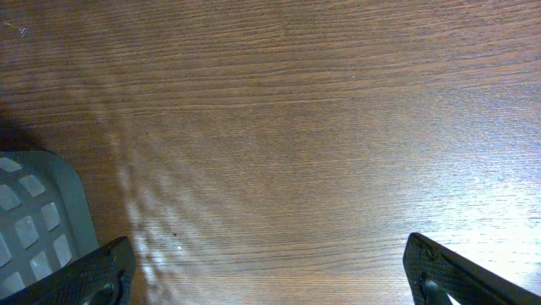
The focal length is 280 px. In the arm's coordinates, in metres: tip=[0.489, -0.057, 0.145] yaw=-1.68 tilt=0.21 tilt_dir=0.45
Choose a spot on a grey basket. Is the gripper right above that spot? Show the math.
Grey basket: pixel (47, 234)
Spot straight below the gripper: (290, 144)
Error right in the picture ≈ -0.193 m
Error up in the picture ≈ -0.068 m
Picture right, in the arm's axes = (cos(yaw), sin(yaw)) = (cos(-1.68), sin(-1.68)) = (-0.109, -0.994)
Picture up, in the arm's axes = (-sin(yaw), cos(yaw)) = (0.994, -0.109)
Move = error right * picture right + error up * picture up = -0.193 * (-0.109, -0.994) + (-0.068) * (0.994, -0.109) = (-0.047, 0.199) m
New position = tip + move = (0.489, -0.057) + (-0.047, 0.199) = (0.442, 0.142) m
Distance to move = sqrt((-0.047)^2 + 0.199^2) = 0.204 m
Lined up (within 0.02 m)? 0.204 >= 0.02, so no
